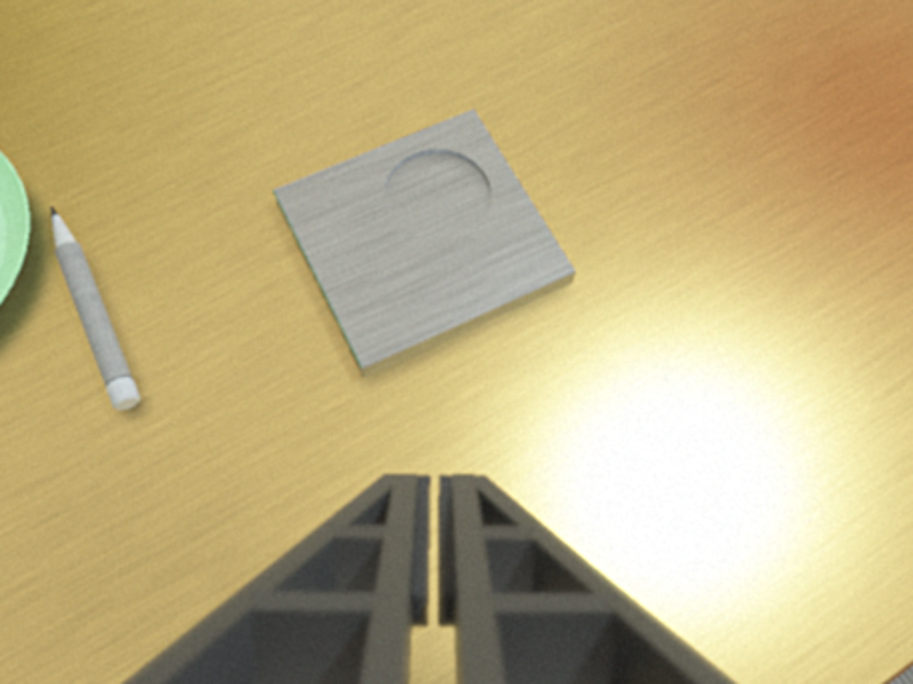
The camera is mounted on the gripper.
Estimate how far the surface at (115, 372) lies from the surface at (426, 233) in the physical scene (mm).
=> 143
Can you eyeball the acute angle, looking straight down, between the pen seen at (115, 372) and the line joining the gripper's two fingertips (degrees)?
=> 63
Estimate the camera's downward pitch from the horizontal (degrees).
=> 67
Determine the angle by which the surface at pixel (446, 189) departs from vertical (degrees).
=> 90
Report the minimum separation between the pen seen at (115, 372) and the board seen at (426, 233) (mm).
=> 86
